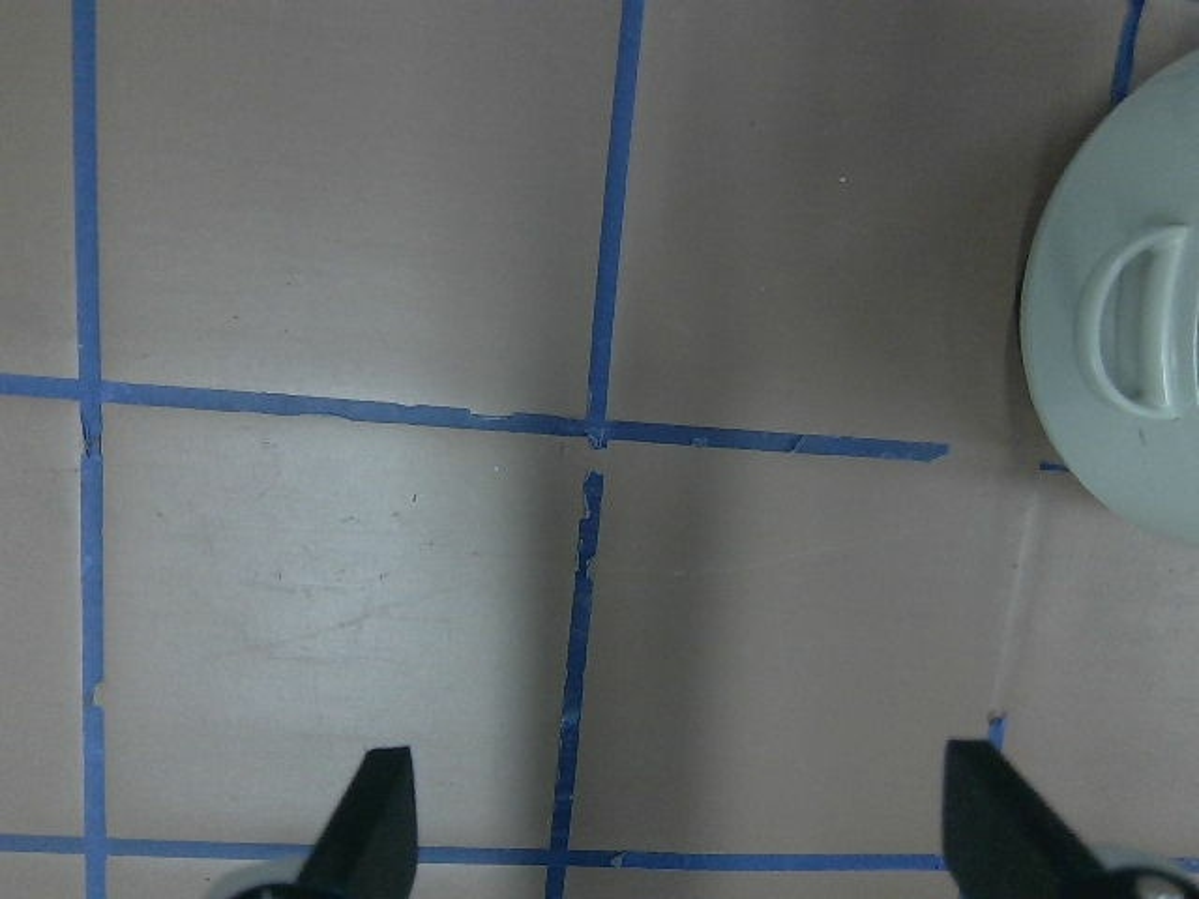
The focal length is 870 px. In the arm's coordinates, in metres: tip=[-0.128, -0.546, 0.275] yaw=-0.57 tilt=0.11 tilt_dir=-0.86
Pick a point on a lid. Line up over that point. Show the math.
Lid: at (1110, 317)
Where the gripper would land: (574, 488)
Error right in the picture ≈ 0.203 m
Error up in the picture ≈ 0.080 m
Picture right, in the arm's axes = (cos(yaw), sin(yaw)) = (cos(-0.57), sin(-0.57)) = (0.842, -0.540)
Picture up, in the arm's axes = (-sin(yaw), cos(yaw)) = (0.540, 0.842)
Move = error right × picture right + error up × picture up = 0.203 × (0.842, -0.540) + 0.080 × (0.540, 0.842) = (0.214, -0.042) m
Target = tip + move = (-0.128, -0.546) + (0.214, -0.042) = (0.086, -0.588) m
Distance to move = √(0.214² + (-0.042)²) = 0.218 m
Lined up already (within 0.02 m)? 0.218 ≥ 0.02, so no
